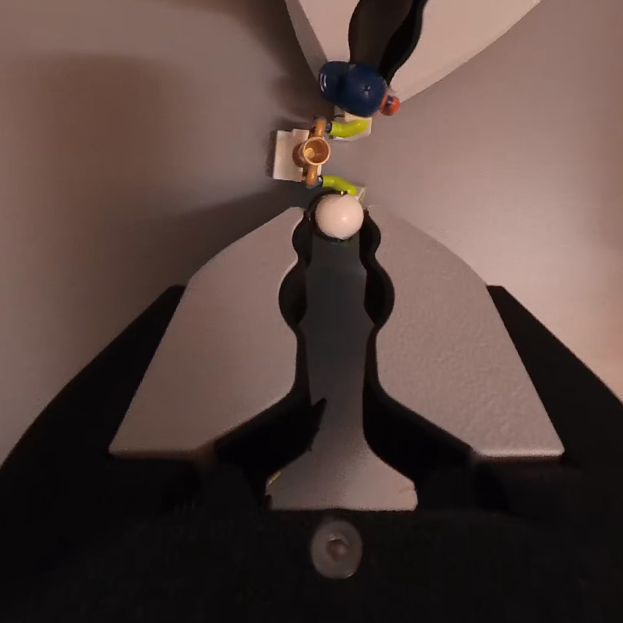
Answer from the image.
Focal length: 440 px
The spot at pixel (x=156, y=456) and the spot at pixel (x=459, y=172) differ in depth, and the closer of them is the spot at pixel (x=156, y=456).
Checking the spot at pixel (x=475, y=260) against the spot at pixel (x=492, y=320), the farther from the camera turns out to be the spot at pixel (x=475, y=260).
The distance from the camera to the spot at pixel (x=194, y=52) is fourteen centimetres.
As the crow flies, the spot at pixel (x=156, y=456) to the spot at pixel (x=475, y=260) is twelve centimetres.
